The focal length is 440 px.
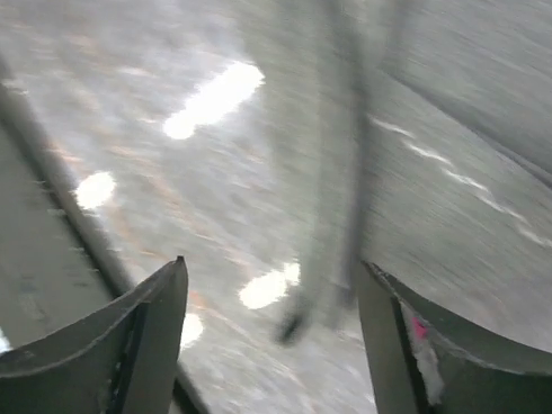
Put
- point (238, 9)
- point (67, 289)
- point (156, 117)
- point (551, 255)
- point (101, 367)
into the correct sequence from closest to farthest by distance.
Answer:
1. point (101, 367)
2. point (551, 255)
3. point (238, 9)
4. point (156, 117)
5. point (67, 289)

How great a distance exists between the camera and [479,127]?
22.2 centimetres

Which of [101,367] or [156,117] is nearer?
[101,367]

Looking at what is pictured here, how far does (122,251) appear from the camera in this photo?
0.304 meters

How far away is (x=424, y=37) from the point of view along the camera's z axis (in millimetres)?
221

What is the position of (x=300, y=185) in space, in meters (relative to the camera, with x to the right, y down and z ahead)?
(0.014, -0.013, 0.256)

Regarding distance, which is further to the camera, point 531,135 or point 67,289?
point 67,289

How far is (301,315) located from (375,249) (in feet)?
0.210

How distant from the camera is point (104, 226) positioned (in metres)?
0.304

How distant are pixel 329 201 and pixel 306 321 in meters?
0.078

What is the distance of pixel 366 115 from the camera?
23.7cm

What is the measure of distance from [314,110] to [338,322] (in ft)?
0.416

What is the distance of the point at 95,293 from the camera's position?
31.8 cm

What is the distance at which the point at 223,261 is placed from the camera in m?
0.282

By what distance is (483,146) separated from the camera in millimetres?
223

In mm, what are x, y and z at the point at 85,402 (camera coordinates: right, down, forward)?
(-30, 31, 69)

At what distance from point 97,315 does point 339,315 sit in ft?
0.623

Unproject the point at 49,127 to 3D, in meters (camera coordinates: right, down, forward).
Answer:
(-0.155, -0.054, 0.300)

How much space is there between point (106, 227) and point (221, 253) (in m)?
0.087

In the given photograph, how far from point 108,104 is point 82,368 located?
0.245m

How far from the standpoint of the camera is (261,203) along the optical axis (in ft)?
0.872

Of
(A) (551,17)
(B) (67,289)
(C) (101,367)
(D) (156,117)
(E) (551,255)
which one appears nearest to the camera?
(C) (101,367)

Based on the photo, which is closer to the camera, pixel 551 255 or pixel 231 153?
pixel 551 255
